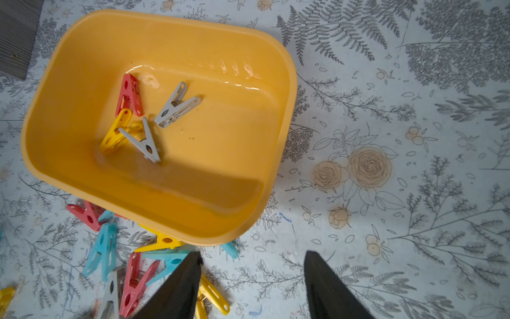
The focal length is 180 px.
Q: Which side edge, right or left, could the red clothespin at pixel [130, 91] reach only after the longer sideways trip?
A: Right.
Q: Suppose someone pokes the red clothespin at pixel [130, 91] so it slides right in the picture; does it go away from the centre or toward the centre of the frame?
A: Toward the centre.
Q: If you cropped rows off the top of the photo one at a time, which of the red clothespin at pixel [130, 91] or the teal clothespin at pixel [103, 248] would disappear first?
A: The red clothespin.
